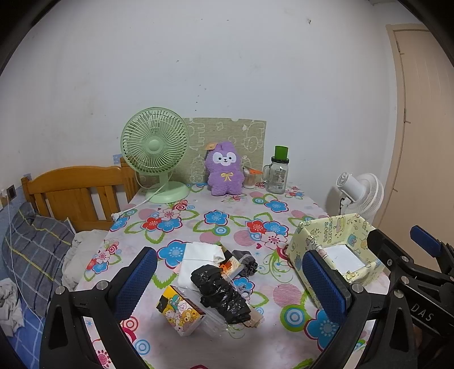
Prompt: If a label said the small cartoon-printed box @ (180, 309) is longer than the purple plush toy, would the label be inaccurate?
(A) no
(B) yes
Response: B

Prompt: If the grey rolled sock @ (248, 262) were turned to face away from the green desk fan, which way would it face in the image, right or left?
(A) right
(B) left
Response: A

Prompt: Which side of the grey rolled sock @ (248, 262), left or right in the camera view, faces away from the green desk fan?
(A) right
(B) left
Response: A

Prompt: Which is nearer to bumping into the top border of the picture: the grey rolled sock @ (248, 262) or the green lid?
(A) the grey rolled sock
(B) the green lid
Response: B

